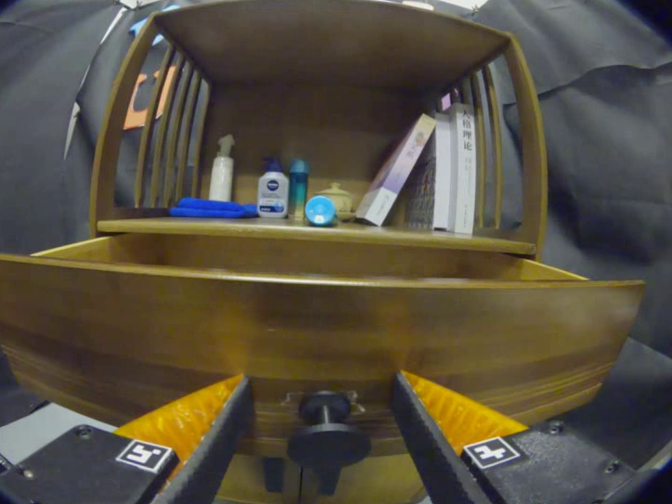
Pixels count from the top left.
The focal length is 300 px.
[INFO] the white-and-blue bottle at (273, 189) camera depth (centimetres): 57.6
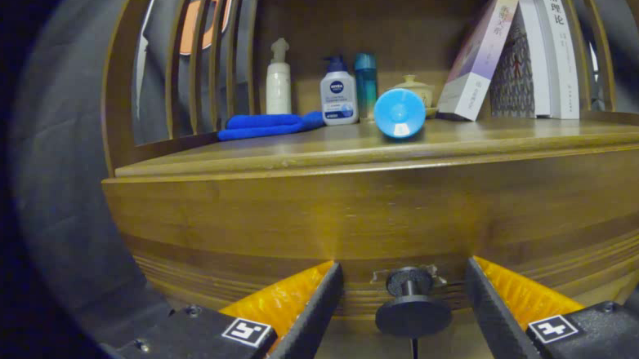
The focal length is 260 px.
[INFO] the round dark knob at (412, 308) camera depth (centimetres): 9.8
